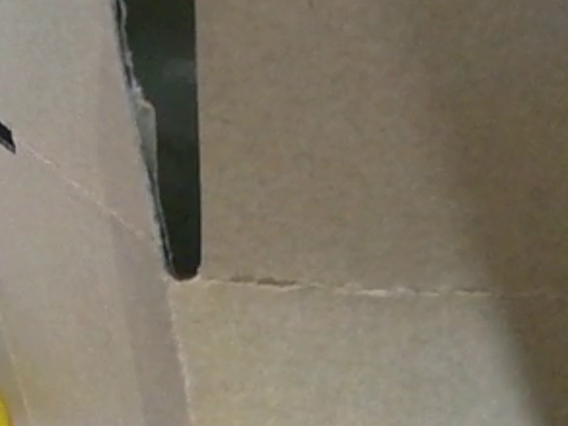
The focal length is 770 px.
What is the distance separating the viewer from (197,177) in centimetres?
5.8

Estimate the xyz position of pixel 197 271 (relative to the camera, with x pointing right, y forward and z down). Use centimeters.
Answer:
(-0.7, 5.9, 0.5)

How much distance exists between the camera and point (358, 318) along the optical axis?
60mm

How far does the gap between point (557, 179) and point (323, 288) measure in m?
0.020

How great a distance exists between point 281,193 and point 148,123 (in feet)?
0.036

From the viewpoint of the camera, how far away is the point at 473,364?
0.061 metres

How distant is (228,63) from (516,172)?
0.89 inches

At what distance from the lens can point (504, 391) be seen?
6.2 centimetres

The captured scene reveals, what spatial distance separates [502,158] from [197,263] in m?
0.024

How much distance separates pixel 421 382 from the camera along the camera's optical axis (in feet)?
0.202

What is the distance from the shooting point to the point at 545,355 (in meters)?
0.061

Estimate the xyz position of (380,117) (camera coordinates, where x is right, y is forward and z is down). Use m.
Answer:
(0.007, 0.057, -0.007)

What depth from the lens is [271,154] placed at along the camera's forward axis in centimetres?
5.7

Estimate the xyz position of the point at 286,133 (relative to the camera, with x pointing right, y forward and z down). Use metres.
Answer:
(0.000, 0.057, -0.006)

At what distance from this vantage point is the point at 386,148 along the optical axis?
5.7 centimetres

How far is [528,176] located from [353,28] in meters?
0.017

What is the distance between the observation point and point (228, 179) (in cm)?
5.8
